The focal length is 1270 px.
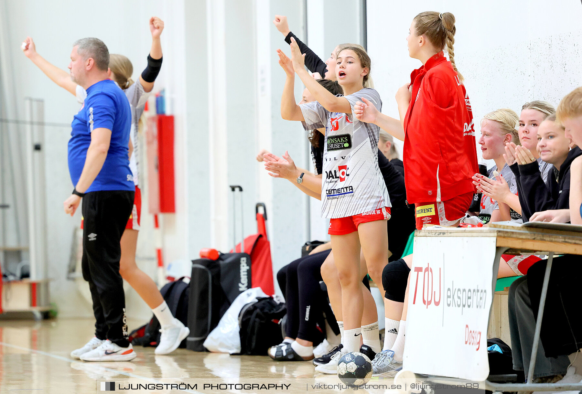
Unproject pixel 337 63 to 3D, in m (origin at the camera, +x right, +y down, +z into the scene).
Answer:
(0.22, -0.63, 6.00)

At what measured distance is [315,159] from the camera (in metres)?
6.69

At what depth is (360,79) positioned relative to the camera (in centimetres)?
600

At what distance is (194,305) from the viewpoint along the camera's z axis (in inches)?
328

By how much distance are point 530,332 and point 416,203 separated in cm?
95

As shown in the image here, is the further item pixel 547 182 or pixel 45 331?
pixel 45 331

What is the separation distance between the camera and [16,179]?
13.9 meters

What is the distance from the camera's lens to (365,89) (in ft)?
19.4

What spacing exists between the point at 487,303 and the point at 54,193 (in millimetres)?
10841

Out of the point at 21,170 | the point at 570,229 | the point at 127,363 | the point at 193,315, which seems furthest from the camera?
the point at 21,170

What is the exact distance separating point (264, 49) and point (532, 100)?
4.40m

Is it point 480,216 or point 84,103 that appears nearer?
point 480,216

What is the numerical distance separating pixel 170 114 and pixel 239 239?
2.39 metres

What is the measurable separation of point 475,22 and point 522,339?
3.17 metres

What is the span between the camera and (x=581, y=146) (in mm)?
4074

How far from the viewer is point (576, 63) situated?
593 cm

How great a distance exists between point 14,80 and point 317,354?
7.88 meters

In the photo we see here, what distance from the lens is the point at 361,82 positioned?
604 centimetres

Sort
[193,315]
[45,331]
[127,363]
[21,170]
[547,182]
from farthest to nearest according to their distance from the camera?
[21,170]
[45,331]
[193,315]
[127,363]
[547,182]

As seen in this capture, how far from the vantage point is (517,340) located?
445 cm

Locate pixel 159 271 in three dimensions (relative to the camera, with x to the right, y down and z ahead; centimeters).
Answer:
(-141, 80, 1369)

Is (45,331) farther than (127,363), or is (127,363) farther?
(45,331)

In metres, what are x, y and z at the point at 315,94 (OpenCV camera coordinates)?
(0.10, -0.44, 5.52)
